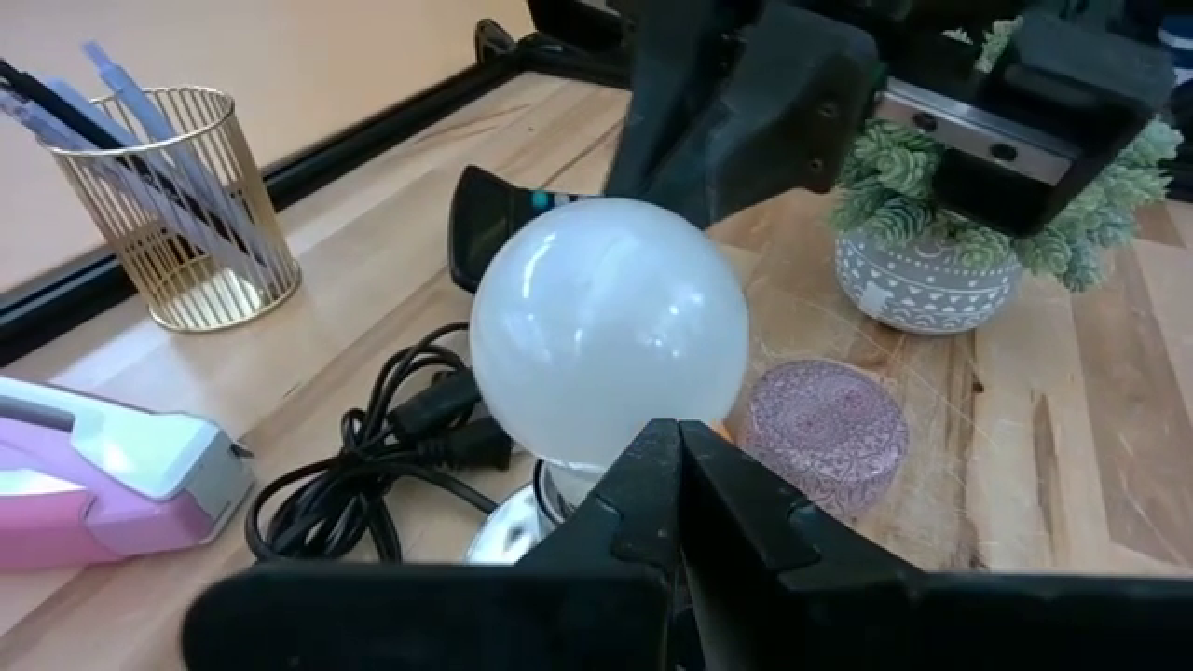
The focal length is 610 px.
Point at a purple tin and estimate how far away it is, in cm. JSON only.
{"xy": [826, 433], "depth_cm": 22.0}
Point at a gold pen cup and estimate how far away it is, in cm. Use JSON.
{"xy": [178, 215], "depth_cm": 28.2}
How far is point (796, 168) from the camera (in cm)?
17.4
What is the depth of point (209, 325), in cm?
31.1
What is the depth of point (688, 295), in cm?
11.7
